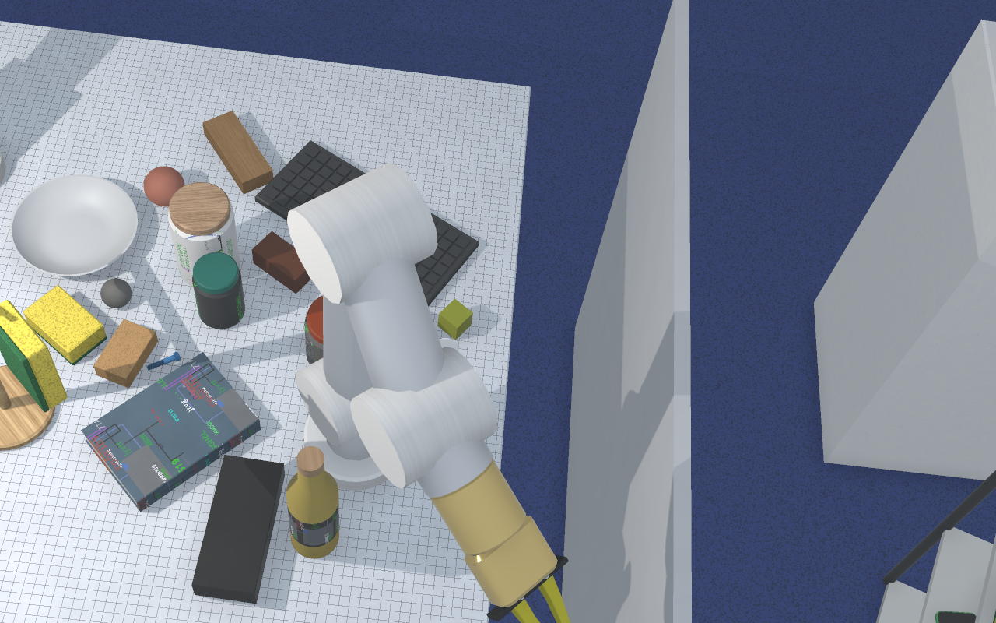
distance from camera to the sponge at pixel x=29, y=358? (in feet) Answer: 4.1 ft.
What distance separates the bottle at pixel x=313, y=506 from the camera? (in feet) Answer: 4.8 ft.
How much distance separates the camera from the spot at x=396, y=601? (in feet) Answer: 5.2 ft.
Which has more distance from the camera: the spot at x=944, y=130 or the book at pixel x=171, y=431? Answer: The spot at x=944, y=130.
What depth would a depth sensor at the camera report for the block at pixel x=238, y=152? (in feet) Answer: 6.1 ft.
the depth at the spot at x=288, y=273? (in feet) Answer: 5.8 ft.
